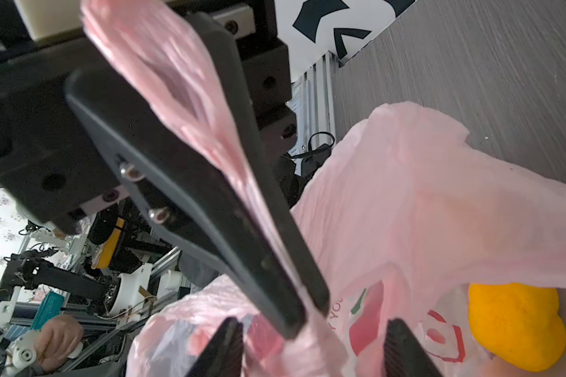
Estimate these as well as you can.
Give me the range from the camera to the peach seen at (514, 324). Tell me briefly. Answer: Close to 0.213 m.
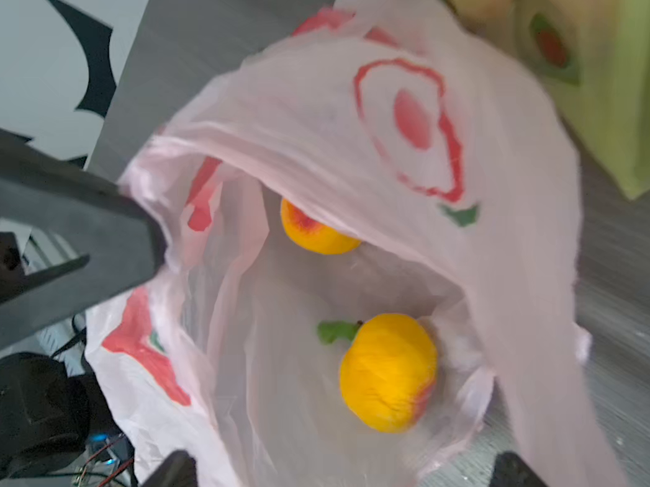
Give me the range from the camera to the peach seen at (388, 370). Tell me briefly. Answer: Close to 0.199 m.
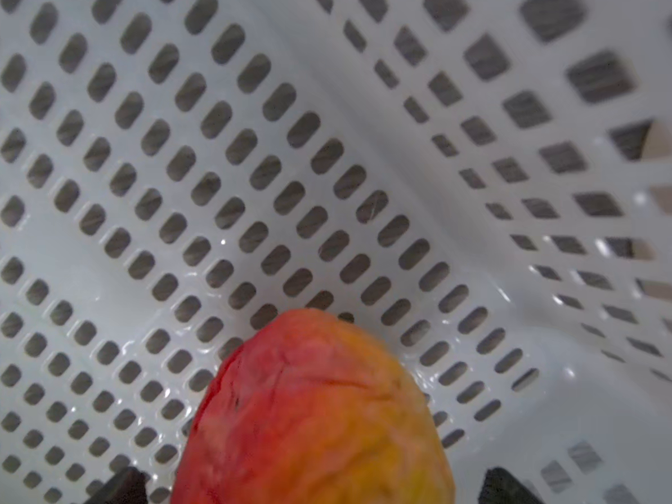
Give me the range from the camera to the wrinkly round peach seen at (305, 415). Tell me briefly. Answer: Close to 0.078 m.
